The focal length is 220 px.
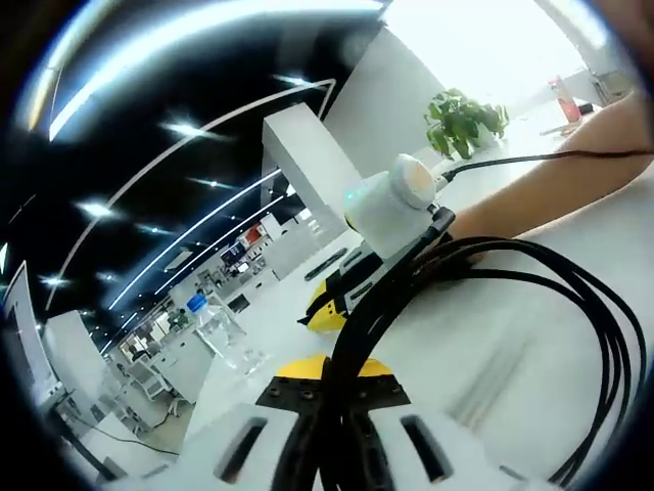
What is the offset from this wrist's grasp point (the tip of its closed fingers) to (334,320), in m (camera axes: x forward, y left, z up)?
(0.088, -0.002, -0.022)

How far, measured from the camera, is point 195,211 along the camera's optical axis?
13.256 ft

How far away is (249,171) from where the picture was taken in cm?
423.7

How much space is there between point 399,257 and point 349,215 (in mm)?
50

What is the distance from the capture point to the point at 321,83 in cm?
262.9

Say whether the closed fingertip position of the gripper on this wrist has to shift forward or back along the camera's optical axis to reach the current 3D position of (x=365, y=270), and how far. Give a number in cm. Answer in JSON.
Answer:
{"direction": "forward", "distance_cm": 9.9}

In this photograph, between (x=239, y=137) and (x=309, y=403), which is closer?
(x=309, y=403)

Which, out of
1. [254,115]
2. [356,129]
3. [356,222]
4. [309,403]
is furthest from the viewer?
[356,129]

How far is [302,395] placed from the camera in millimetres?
65

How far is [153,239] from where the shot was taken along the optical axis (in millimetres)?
3539

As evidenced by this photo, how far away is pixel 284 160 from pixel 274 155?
366mm

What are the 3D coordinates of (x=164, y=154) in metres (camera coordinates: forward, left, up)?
(1.825, 2.083, 1.150)

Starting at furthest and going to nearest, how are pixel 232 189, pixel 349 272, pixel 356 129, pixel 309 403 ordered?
1. pixel 232 189
2. pixel 356 129
3. pixel 349 272
4. pixel 309 403

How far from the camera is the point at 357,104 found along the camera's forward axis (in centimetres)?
292.5

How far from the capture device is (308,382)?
2.94 inches

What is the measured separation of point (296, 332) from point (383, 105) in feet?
10.624

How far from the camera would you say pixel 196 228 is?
175.40 inches

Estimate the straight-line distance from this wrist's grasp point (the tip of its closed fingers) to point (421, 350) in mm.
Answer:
79

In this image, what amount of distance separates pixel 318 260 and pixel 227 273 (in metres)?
4.655

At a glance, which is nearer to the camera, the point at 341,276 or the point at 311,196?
the point at 341,276

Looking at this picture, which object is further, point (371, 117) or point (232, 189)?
point (232, 189)

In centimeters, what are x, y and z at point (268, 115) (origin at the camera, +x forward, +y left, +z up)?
(291.1, 108.4, 218.4)

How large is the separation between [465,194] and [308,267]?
61.3 centimetres

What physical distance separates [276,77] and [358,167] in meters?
2.316

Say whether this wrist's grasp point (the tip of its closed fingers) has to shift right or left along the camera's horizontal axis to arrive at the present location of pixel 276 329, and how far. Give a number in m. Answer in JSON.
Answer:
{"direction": "left", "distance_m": 0.112}

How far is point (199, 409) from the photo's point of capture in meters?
0.230

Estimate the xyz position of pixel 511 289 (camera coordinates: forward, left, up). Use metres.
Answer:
(0.127, -0.141, -0.032)
